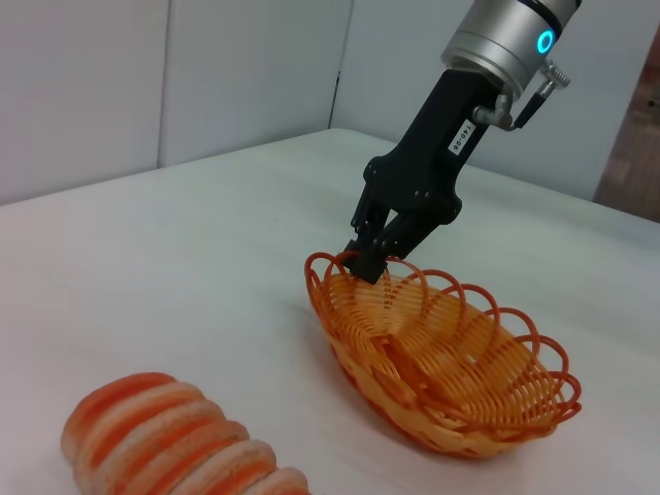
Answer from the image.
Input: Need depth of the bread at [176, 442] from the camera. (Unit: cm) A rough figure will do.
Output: Around 23 cm.
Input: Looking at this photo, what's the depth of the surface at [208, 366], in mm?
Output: I'd estimate 357 mm.
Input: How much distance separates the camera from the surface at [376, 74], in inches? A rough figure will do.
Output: 34 in from the camera.
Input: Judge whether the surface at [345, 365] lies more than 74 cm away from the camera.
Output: no
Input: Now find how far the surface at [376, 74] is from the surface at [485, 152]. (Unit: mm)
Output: My estimate is 184 mm.
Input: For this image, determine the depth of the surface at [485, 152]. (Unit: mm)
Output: Approximately 842 mm.
